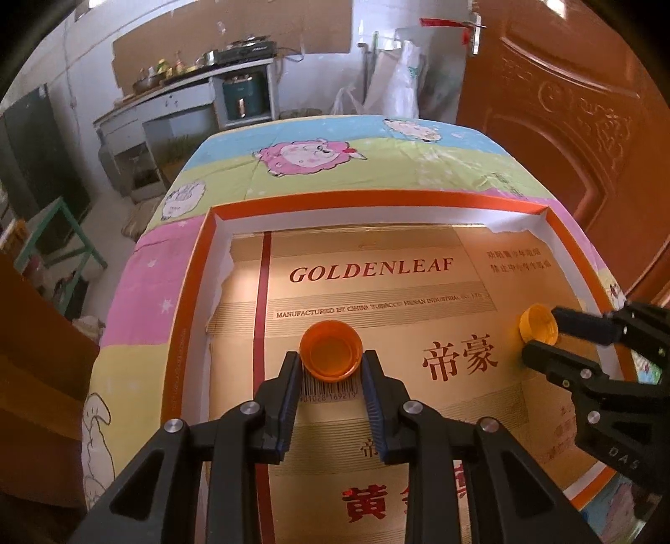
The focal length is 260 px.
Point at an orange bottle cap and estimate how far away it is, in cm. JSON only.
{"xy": [331, 348], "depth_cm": 12.4}
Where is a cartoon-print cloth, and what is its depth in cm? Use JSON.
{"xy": [345, 152], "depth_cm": 27.6}
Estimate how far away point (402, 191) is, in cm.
16.7
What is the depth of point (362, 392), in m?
0.119
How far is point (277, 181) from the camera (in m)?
0.238
